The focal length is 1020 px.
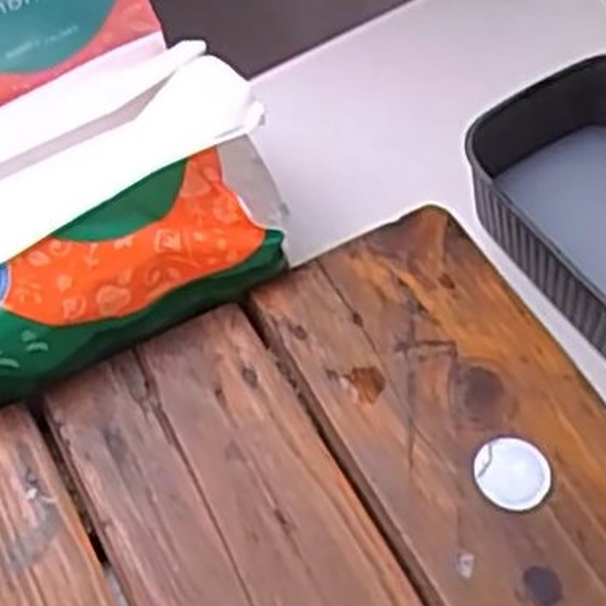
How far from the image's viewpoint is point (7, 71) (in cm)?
42.1

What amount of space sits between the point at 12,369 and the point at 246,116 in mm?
136

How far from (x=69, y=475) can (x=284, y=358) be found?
3.79 inches

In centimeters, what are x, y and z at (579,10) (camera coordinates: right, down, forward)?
(15.9, -16.9, 58.8)

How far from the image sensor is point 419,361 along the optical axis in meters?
0.414

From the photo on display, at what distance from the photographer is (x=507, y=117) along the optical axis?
0.480 meters

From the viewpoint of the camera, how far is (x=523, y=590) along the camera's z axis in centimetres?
37.1

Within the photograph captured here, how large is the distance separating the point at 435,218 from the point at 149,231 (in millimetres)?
133

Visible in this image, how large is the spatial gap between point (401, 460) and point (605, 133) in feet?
0.701

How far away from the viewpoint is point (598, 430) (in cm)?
40.3

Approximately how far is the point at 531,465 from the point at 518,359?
0.148 feet

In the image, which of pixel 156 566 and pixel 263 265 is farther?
pixel 263 265

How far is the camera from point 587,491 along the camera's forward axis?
0.390 m

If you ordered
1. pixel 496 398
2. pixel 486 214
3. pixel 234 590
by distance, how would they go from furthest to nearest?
1. pixel 486 214
2. pixel 496 398
3. pixel 234 590

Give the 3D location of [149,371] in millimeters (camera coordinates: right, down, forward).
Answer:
(-62, 27, 413)

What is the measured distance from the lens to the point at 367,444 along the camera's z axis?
39.9cm

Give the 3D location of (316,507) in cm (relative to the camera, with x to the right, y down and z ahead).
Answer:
(0.5, 7.4, 38.4)

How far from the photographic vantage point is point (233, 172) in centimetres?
43.8

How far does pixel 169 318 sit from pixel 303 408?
0.066 m

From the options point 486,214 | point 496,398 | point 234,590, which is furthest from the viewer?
point 486,214

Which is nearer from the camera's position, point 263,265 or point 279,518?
point 279,518

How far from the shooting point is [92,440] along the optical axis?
0.398 meters

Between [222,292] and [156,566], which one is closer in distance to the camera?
[156,566]
